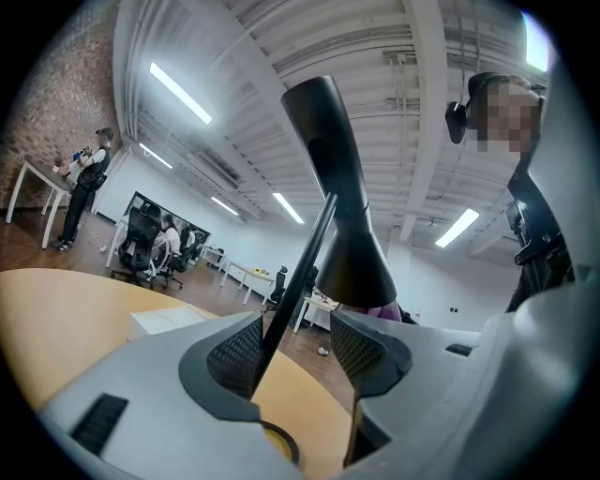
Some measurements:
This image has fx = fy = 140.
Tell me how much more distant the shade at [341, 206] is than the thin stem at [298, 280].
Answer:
4 cm
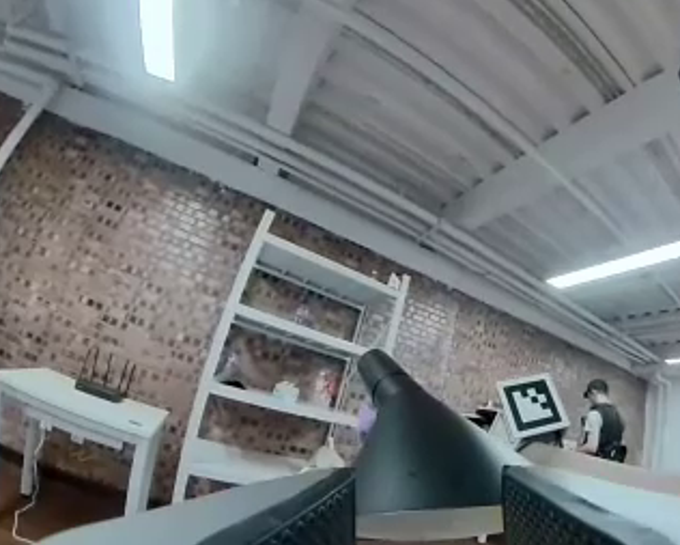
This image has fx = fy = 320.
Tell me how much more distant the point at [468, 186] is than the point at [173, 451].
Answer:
53 cm
